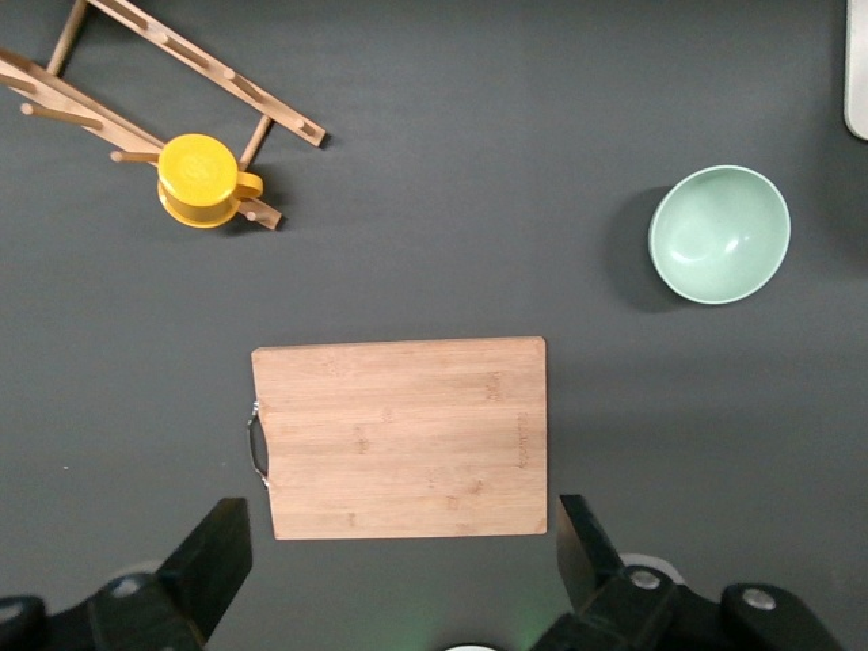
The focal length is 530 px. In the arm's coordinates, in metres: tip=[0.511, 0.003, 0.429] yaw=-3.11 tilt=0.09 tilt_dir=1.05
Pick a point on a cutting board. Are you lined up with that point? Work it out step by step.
Cutting board: at (399, 440)
Going straight down, the gripper lands at: (447, 322)
Offset right in the image ≈ -0.057 m
Offset up in the image ≈ -0.135 m
Image right, in the arm's axes = (cos(yaw), sin(yaw)) = (cos(-3.11), sin(-3.11)) = (-1.000, -0.032)
Image up, in the arm's axes = (-sin(yaw), cos(yaw)) = (0.032, -1.000)
Move = offset right × image right + offset up × image up = -0.057 × (-1.000, -0.032) + (-0.135) × (0.032, -1.000) = (0.053, 0.137) m
Goal = tip + move = (0.511, 0.003) + (0.053, 0.137) = (0.564, 0.140) m
Length of the move = √(0.053² + 0.137²) = 0.147 m
Lined up (within 0.02 m)? 0.147 ≥ 0.02, so no
